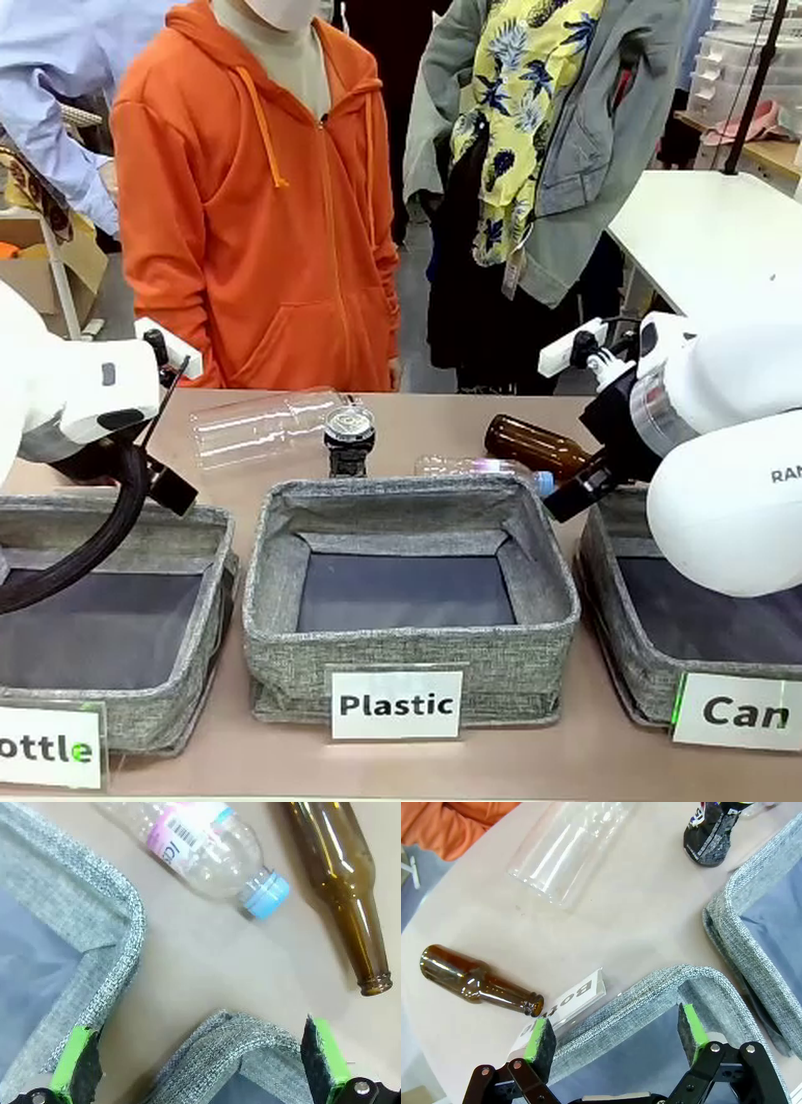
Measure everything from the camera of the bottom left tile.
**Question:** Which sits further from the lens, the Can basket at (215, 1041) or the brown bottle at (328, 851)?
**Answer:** brown bottle

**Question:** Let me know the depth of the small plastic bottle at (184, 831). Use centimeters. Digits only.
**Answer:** 22.0

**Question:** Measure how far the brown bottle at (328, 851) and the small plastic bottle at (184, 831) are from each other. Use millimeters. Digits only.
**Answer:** 102

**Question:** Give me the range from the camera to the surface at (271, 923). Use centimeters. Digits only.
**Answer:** 27.7

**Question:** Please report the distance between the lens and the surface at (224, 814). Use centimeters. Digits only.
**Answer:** 22.2

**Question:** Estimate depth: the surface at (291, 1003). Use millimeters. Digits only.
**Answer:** 276

